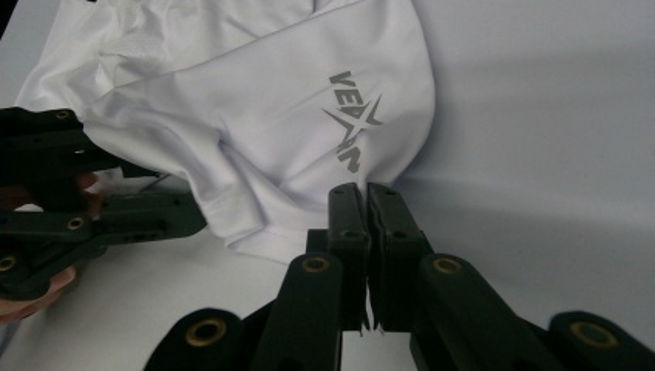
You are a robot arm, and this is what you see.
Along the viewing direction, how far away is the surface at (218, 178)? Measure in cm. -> Roughly 13.8 centimeters.
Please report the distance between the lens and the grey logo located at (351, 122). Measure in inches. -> The grey logo located at (351, 122) sits about 5.0 inches away.
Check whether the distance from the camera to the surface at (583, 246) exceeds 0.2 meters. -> no
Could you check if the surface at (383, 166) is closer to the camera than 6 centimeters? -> no
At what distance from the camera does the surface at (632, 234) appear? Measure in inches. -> I'd estimate 3.5 inches.
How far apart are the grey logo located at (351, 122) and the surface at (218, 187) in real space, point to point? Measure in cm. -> Just about 5.9 centimeters.
